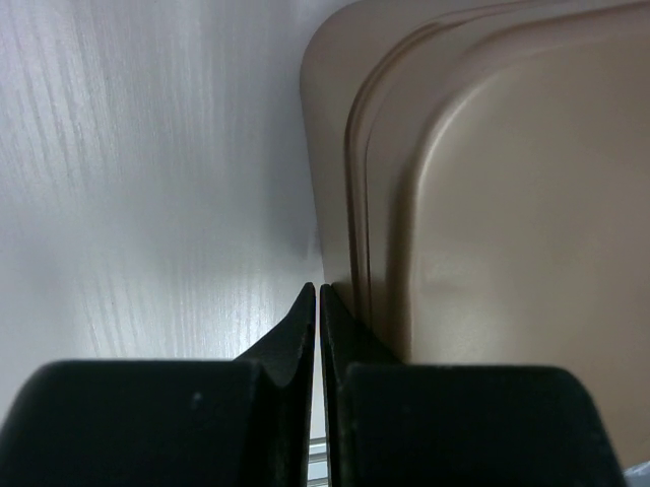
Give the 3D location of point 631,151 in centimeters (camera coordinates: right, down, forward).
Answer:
(7.3, -2.3, 9.4)

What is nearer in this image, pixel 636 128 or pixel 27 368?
pixel 636 128

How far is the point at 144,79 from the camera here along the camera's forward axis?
109 millimetres

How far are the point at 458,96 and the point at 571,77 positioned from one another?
26 mm

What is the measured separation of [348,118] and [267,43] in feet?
0.116

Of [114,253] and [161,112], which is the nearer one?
[161,112]

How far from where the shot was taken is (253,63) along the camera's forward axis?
112 millimetres

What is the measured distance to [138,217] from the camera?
0.130 m

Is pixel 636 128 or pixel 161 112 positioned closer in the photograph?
pixel 636 128

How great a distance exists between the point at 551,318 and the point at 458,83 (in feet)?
0.243

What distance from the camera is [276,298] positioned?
0.161 meters

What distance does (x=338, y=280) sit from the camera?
0.438 feet

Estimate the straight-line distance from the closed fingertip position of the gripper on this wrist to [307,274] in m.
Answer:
0.012

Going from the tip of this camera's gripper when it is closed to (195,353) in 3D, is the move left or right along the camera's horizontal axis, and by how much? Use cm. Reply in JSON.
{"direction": "left", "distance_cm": 5.2}

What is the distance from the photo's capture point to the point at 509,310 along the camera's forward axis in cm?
10.7

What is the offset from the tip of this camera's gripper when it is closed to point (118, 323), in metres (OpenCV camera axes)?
(-0.076, 0.011, 0.002)

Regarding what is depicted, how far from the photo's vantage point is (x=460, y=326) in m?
0.104

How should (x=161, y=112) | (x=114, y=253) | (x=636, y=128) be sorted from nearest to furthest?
(x=636, y=128), (x=161, y=112), (x=114, y=253)

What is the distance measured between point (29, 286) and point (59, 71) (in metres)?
0.075

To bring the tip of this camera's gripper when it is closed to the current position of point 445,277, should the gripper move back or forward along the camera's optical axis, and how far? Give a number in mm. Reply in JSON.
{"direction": "back", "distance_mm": 54}

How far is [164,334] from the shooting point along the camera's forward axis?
159mm

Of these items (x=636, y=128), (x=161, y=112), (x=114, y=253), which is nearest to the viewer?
(x=636, y=128)

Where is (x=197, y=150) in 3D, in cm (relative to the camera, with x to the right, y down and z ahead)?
(-4.0, -2.9, 12.2)

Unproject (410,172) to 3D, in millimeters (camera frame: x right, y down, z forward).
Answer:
(18, -15, 83)

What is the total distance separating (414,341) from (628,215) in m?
0.065

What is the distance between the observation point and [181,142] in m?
0.120

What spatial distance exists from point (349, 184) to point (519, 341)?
6.6 centimetres
